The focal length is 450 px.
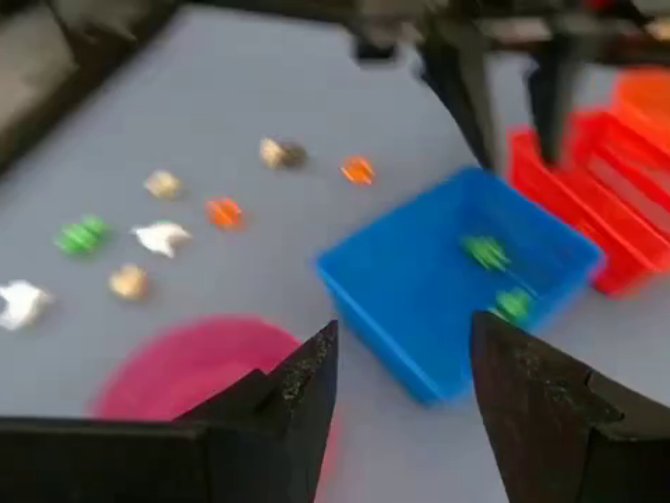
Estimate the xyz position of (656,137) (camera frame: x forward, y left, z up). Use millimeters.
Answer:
(399, -295, 104)

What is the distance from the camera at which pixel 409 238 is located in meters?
0.32

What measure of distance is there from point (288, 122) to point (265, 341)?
0.26 meters

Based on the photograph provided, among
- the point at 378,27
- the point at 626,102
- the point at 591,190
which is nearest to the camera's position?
the point at 378,27

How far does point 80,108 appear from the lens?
0.46m

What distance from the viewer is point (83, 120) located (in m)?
0.45

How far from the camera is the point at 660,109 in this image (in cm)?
46.4

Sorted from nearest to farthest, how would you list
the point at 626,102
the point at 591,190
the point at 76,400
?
the point at 76,400
the point at 591,190
the point at 626,102

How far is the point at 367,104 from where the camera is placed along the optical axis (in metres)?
0.48

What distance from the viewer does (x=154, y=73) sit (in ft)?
1.66

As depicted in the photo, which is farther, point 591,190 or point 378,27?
point 591,190

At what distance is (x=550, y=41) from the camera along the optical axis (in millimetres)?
262

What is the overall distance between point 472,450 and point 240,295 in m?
0.18

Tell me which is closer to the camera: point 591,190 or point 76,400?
point 76,400

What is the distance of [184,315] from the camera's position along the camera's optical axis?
309mm

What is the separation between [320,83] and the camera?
50.0 centimetres

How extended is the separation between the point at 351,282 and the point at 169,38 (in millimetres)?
431

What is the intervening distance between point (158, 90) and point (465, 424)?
1.440ft

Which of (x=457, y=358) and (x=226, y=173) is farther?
(x=226, y=173)

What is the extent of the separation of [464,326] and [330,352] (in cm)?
23.7

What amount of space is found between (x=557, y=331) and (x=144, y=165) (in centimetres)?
36.3

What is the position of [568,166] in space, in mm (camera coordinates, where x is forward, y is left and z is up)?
(409, -217, 78)

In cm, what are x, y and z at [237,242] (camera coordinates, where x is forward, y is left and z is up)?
(35.2, 7.4, 0.7)
